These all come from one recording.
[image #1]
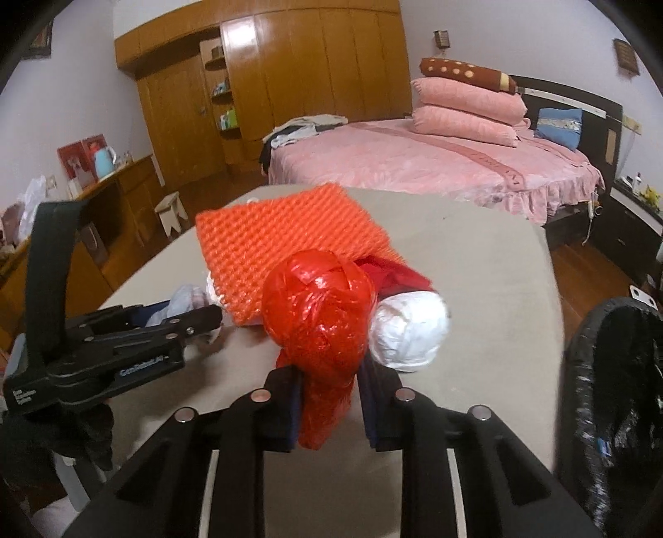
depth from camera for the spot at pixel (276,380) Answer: 3.4 in
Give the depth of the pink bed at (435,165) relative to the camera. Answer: 27.4 in
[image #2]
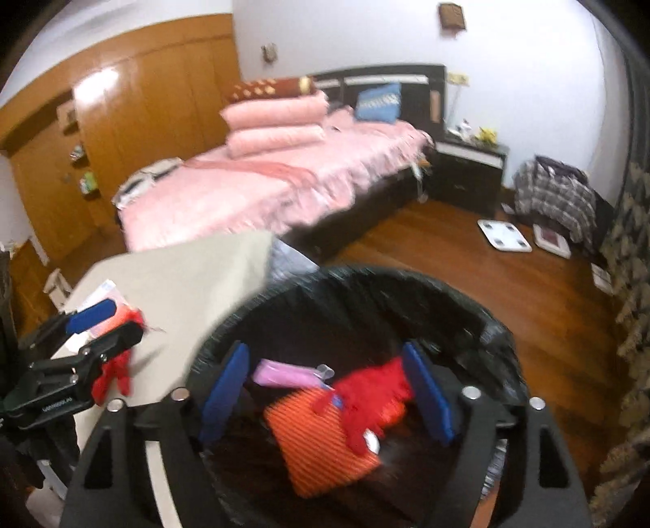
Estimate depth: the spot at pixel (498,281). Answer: 37.5 in
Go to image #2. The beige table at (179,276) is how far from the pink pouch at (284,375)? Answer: 10.3 in
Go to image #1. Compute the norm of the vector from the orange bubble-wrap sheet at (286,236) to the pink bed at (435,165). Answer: 27.7 in
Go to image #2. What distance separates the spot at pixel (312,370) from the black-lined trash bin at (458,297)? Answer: 8.4 in
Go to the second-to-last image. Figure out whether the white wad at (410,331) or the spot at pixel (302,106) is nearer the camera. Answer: The white wad at (410,331)
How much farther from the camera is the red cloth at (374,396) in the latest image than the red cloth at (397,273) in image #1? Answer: 3.7 in
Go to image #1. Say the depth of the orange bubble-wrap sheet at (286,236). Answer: 7.6 in
